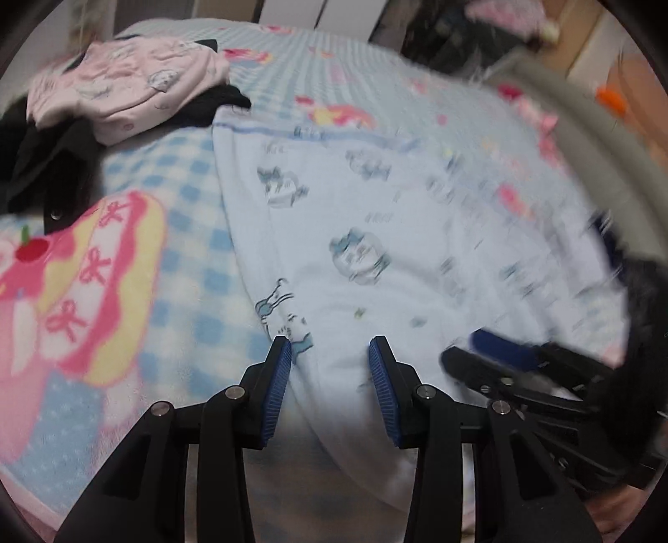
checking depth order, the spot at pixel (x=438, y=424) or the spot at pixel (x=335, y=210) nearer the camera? the spot at pixel (x=438, y=424)
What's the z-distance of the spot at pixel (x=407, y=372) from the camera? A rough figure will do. 9 cm
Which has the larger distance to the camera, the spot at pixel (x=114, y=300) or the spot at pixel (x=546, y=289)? the spot at pixel (x=546, y=289)
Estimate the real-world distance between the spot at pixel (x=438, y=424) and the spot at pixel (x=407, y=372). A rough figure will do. 3 cm
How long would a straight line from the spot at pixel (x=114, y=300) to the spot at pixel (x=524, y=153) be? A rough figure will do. 89 cm
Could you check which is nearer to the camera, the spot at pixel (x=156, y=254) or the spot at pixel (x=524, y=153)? the spot at pixel (x=156, y=254)
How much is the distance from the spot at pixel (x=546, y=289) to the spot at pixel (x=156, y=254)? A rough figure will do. 41 cm
